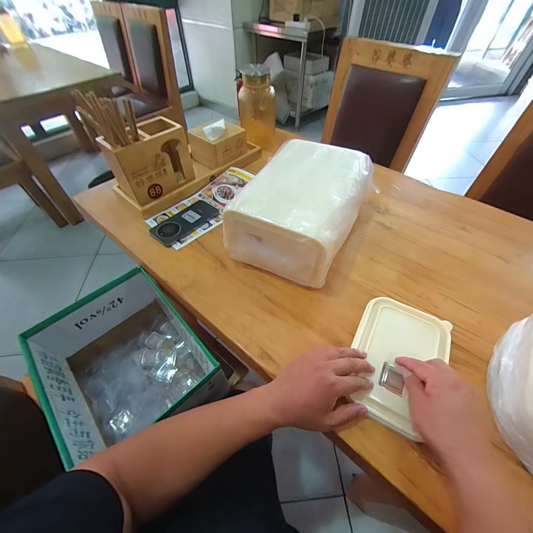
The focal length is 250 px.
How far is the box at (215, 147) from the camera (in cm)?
72.2
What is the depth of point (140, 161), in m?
0.561
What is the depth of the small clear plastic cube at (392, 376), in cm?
37.9
